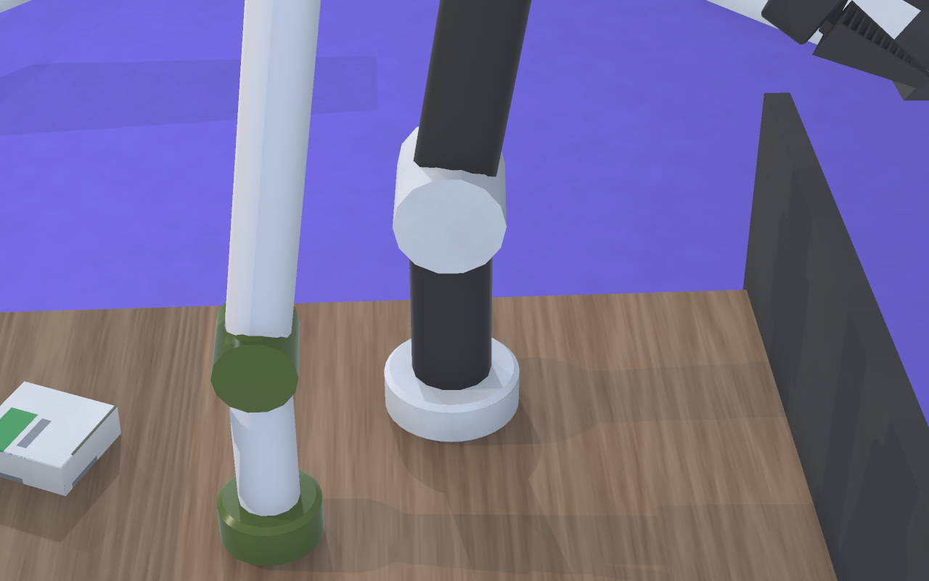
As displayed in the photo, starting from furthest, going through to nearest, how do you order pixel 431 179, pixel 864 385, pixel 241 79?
pixel 431 179 → pixel 864 385 → pixel 241 79

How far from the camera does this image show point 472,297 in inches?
48.60

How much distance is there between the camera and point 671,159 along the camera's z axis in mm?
3011

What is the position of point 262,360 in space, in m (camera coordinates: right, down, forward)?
(-0.124, 0.043, 1.082)

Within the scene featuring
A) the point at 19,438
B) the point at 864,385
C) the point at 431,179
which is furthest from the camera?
the point at 19,438

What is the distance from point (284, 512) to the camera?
3.838ft

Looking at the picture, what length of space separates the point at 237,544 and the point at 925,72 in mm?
542

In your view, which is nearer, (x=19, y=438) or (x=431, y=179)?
(x=431, y=179)

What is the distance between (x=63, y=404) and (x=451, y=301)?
296mm

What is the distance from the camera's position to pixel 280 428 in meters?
1.13

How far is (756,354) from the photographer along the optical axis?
136.8cm

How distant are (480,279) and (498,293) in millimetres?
1456

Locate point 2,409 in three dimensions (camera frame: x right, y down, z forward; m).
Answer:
(-0.335, 0.086, 1.272)

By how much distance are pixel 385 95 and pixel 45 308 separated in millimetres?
823

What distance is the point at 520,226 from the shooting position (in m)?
2.84

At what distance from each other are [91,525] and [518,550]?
11.60 inches

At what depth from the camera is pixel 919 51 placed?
1125 millimetres

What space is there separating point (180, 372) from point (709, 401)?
15.92 inches

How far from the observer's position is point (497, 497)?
1.23m

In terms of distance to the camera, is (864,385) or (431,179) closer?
(864,385)

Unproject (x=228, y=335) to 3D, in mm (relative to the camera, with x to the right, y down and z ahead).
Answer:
(-147, 28, 1090)

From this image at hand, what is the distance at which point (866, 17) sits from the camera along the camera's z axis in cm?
111.0

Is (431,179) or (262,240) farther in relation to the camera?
(431,179)
